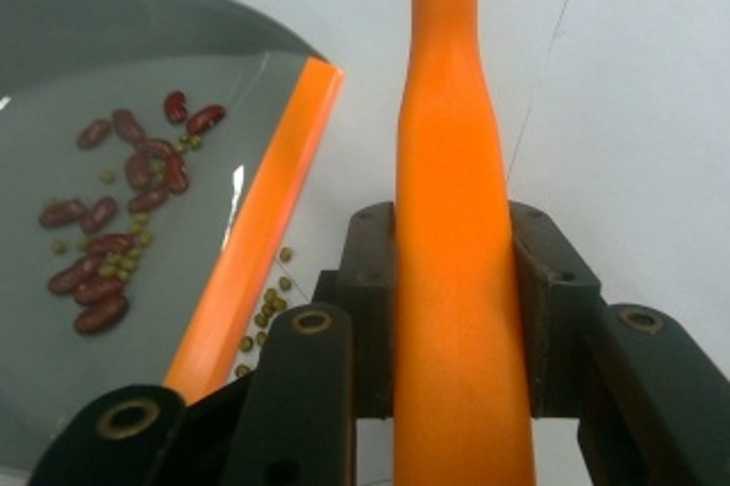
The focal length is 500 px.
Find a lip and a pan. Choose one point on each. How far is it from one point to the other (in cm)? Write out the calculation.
Lip: at (262, 210), depth ≈ 17.8 cm
Pan: at (10, 69), depth ≈ 20.1 cm
Gap across the image ≈ 12.5 cm
Depth gap = 20.1 - 17.8 = 2.3 cm
Total distance = √(gap across the image² + depth gap²) = √(12.5² + 2.3²) = 12.7 cm
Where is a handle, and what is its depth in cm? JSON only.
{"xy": [451, 171], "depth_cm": 9.5}
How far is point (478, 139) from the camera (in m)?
0.099
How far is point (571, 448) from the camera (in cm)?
15.4
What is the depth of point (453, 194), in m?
0.093
